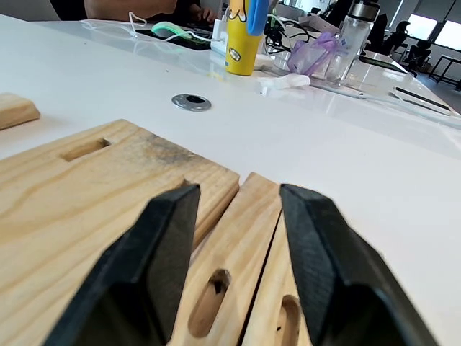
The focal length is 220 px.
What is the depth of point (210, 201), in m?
0.149
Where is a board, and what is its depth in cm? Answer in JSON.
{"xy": [223, 275], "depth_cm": 11.6}
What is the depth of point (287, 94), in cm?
46.6
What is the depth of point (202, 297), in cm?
10.7
